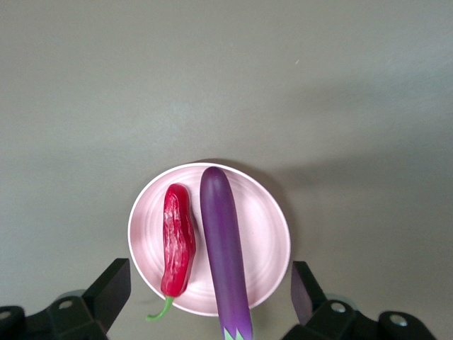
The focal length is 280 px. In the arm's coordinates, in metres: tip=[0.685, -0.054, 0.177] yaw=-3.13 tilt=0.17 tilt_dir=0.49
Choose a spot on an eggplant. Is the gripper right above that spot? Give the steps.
Eggplant: at (225, 256)
Going straight down, the gripper lands at: (241, 201)
Gap right in the picture ≈ -0.014 m
Gap up in the picture ≈ -0.052 m
Picture right, in the arm's axes = (cos(yaw), sin(yaw)) = (cos(-3.13), sin(-3.13)) = (-1.000, -0.012)
Picture up, in the arm's axes = (-sin(yaw), cos(yaw)) = (0.012, -1.000)
Move = gap right × picture right + gap up × picture up = -0.014 × (-1.000, -0.012) + (-0.052) × (0.012, -1.000) = (0.013, 0.052) m
Target = tip + move = (0.685, -0.054) + (0.013, 0.052) = (0.698, -0.002) m
Distance to move = √(0.013² + 0.052²) = 0.054 m
Lined up (within 0.02 m)? 0.054 ≥ 0.02, so no
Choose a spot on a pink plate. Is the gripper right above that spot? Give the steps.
Pink plate: at (265, 234)
Going straight down, the gripper lands at: (241, 201)
Gap right in the picture ≈ 0.031 m
Gap up in the picture ≈ -0.041 m
Picture right, in the arm's axes = (cos(yaw), sin(yaw)) = (cos(-3.13), sin(-3.13)) = (-1.000, -0.012)
Picture up, in the arm's axes = (-sin(yaw), cos(yaw)) = (0.012, -1.000)
Move = gap right × picture right + gap up × picture up = 0.031 × (-1.000, -0.012) + (-0.041) × (0.012, -1.000) = (-0.031, 0.041) m
Target = tip + move = (0.685, -0.054) + (-0.031, 0.041) = (0.654, -0.013) m
Distance to move = √((-0.031)² + 0.041²) = 0.051 m
Lined up (within 0.02 m)? 0.051 ≥ 0.02, so no
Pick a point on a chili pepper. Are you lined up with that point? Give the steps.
Chili pepper: at (178, 241)
Going straight down, the gripper lands at: (241, 201)
Gap right in the picture ≈ -0.069 m
Gap up in the picture ≈ -0.041 m
Picture right, in the arm's axes = (cos(yaw), sin(yaw)) = (cos(-3.13), sin(-3.13)) = (-1.000, -0.012)
Picture up, in the arm's axes = (-sin(yaw), cos(yaw)) = (0.012, -1.000)
Move = gap right × picture right + gap up × picture up = -0.069 × (-1.000, -0.012) + (-0.041) × (0.012, -1.000) = (0.069, 0.042) m
Target = tip + move = (0.685, -0.054) + (0.069, 0.042) = (0.754, -0.012) m
Distance to move = √(0.069² + 0.042²) = 0.081 m
Lined up (within 0.02 m)? 0.081 ≥ 0.02, so no
